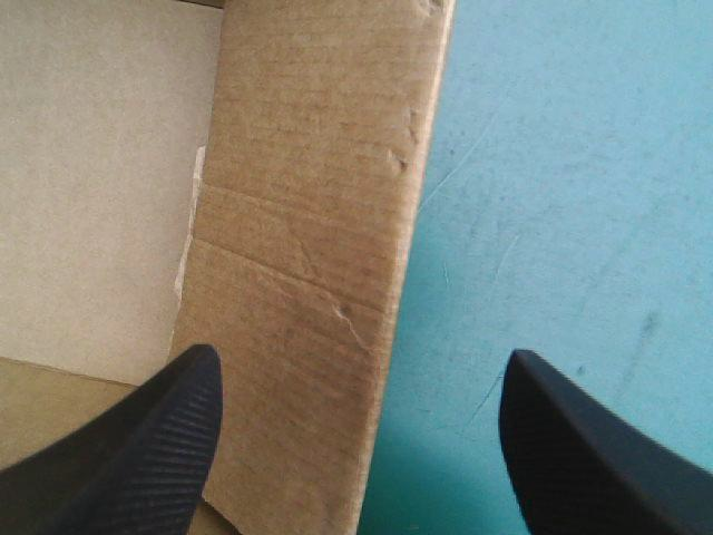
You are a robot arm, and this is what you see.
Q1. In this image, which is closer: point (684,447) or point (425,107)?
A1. point (425,107)

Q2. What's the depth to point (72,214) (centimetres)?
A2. 25.6

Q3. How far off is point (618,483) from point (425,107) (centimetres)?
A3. 9.5

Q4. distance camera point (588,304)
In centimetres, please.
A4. 25.2

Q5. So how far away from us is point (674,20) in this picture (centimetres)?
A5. 24.3

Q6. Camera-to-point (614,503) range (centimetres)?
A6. 7.3

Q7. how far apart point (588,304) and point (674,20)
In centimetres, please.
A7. 13.0

